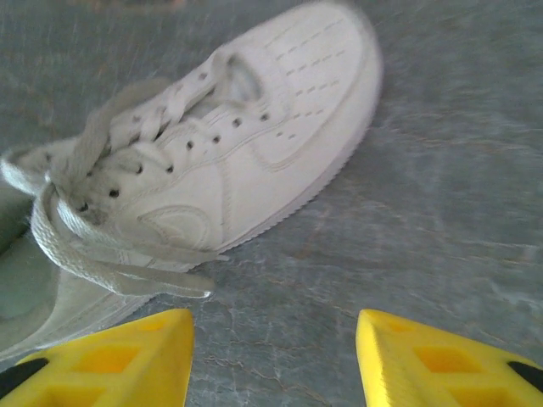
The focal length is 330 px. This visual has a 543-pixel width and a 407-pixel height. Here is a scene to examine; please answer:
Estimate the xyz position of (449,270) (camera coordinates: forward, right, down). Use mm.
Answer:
(202, 107, 43)

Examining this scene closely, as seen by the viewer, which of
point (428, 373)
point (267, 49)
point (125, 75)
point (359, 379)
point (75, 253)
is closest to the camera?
point (428, 373)

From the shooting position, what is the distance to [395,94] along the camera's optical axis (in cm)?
22.0

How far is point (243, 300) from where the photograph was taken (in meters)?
0.217

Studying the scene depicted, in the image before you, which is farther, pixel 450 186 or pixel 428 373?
pixel 450 186

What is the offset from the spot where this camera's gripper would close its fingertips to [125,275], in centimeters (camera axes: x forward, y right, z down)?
(4.1, -6.1, -0.5)

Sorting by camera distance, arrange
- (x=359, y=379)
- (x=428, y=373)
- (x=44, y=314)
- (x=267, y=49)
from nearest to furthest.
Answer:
(x=428, y=373) < (x=44, y=314) < (x=267, y=49) < (x=359, y=379)

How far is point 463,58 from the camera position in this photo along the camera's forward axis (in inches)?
8.55

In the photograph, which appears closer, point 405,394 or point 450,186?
point 405,394

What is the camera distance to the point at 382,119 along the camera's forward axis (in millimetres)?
219

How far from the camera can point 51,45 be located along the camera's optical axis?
0.865ft

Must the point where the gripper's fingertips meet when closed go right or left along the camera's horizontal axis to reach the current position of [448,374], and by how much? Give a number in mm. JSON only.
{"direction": "right", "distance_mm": 32}

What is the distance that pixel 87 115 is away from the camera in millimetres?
251

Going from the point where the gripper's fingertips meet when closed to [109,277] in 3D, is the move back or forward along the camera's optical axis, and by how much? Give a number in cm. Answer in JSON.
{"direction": "forward", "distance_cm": 3.1}

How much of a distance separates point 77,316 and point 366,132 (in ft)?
0.637

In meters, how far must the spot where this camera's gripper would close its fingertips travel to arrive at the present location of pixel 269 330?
0.128

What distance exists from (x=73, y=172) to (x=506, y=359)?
0.457 feet

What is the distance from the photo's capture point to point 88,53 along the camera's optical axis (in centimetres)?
25.8

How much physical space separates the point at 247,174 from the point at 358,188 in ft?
0.265

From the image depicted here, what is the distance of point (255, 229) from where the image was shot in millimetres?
197

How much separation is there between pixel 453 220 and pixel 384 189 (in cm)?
4.6

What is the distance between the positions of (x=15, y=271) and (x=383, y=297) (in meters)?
0.193

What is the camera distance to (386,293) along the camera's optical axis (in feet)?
0.674

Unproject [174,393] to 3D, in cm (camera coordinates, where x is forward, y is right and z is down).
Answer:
(7.9, -2.4, 4.6)

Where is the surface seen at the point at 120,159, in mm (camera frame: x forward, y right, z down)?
(139, -65, -17)

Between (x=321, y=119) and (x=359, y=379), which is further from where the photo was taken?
(x=359, y=379)

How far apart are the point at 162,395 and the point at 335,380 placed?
0.528ft
